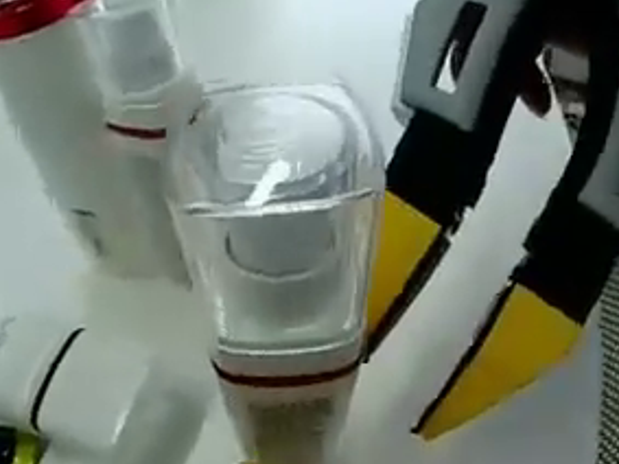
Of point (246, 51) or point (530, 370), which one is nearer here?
point (530, 370)

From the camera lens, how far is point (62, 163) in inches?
5.86

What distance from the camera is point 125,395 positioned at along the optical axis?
13.2cm

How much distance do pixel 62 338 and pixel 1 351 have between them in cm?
2.6

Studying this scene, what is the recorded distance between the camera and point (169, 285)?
19.5 cm

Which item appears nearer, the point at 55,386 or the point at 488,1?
the point at 488,1

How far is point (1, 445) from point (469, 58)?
202mm

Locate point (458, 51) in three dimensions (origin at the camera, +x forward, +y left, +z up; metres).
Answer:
(0.113, -0.042, 0.046)

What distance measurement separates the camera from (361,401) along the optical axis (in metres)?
0.161

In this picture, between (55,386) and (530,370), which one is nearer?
(530,370)

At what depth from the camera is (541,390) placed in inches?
6.38

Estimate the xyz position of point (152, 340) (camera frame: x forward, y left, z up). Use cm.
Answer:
(17.6, 6.2, -4.4)

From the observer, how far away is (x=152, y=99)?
125 mm

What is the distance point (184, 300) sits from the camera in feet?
0.623

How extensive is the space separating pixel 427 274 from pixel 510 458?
86 millimetres

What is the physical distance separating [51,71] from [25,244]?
0.129 meters

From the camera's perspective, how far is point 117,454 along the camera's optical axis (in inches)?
5.04

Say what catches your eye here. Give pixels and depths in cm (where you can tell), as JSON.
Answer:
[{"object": "tall red-banded bottle", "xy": [36, 64], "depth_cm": 11.9}, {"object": "shorter pump bottle", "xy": [145, 141], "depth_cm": 13.4}, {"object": "white tube", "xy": [25, 368], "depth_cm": 13.2}, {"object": "clear-capped bottle", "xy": [278, 270]}]
